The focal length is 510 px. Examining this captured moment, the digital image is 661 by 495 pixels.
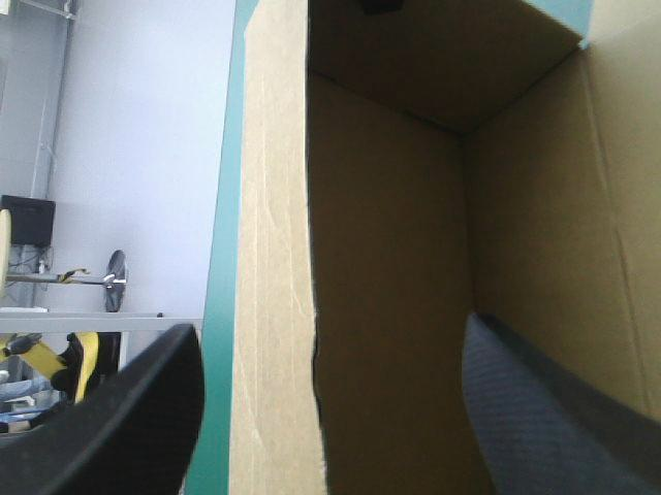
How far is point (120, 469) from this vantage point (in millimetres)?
77

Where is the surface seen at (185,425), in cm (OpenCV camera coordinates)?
(-2.9, 4.2, 10.7)

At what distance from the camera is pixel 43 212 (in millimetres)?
3922

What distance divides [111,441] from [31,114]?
15.113 feet

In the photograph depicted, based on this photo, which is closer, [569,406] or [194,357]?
[569,406]

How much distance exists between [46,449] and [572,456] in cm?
7.2

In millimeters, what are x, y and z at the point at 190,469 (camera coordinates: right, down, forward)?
(-173, 317, 659)

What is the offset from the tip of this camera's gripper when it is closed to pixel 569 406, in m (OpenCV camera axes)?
(0.035, -0.004, -0.042)

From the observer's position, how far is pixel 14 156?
390.5cm

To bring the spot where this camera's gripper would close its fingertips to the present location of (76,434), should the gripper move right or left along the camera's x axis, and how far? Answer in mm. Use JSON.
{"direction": "left", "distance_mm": 37}

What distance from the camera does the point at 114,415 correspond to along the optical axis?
7.9 centimetres

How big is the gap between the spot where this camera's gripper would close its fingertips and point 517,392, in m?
0.04

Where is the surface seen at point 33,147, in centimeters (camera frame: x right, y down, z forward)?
(-226.0, -57.5, 398.6)

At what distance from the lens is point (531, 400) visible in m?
0.08

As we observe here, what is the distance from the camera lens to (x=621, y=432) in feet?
0.23

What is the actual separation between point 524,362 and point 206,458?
63.1 cm

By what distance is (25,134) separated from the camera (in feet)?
12.99

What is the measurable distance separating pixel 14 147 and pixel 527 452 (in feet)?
14.93

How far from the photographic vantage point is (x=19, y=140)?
12.895 ft

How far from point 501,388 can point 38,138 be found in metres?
4.58

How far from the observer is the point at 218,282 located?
678 millimetres

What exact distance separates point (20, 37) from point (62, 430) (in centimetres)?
477.7

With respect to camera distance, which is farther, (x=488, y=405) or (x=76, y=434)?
(x=488, y=405)
